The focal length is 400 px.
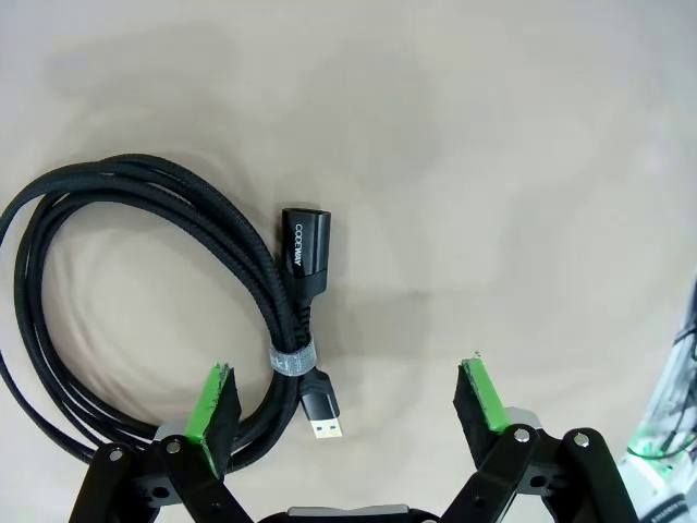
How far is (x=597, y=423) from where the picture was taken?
0.206 metres

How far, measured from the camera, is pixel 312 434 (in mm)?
184

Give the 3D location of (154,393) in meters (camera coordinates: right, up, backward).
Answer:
(-0.094, -0.061, -0.170)

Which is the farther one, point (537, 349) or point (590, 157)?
point (537, 349)

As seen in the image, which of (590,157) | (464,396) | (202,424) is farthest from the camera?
(590,157)

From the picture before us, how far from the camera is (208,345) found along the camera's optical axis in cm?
16.3

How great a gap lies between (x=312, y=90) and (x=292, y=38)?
0.070 ft

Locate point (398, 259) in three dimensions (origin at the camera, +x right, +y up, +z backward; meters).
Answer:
(0.021, 0.004, -0.156)

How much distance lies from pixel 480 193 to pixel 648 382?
18.9cm

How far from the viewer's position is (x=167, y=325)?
0.158m

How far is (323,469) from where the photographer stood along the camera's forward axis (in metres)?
0.194

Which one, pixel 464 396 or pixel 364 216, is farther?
pixel 364 216

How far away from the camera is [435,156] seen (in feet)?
0.469

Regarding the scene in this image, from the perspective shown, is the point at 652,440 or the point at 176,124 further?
the point at 652,440

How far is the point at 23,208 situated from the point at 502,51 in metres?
0.214

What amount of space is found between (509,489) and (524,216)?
0.373ft

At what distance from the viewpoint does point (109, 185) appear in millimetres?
119

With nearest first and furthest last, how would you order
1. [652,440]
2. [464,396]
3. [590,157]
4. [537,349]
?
[464,396] < [590,157] < [537,349] < [652,440]

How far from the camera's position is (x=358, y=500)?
0.207 meters

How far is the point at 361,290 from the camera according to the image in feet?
0.522

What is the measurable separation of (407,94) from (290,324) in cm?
9.4

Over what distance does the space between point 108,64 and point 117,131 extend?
0.091 feet

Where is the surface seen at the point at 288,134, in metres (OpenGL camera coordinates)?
(-0.021, 0.048, -0.136)
